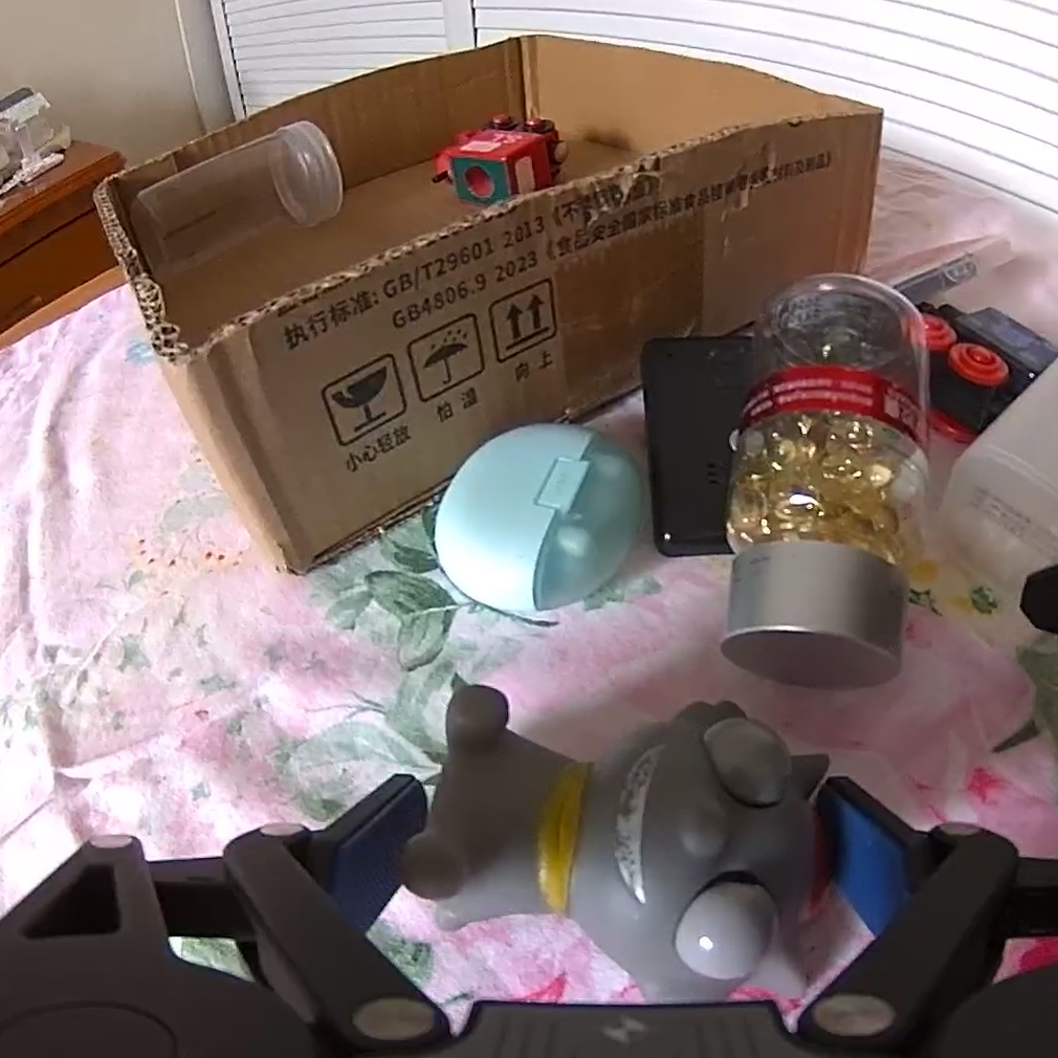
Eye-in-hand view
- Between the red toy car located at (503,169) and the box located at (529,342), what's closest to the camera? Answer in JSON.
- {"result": "box"}
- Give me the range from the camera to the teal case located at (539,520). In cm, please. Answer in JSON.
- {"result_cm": 18.4}
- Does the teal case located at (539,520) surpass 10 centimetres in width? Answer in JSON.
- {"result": false}
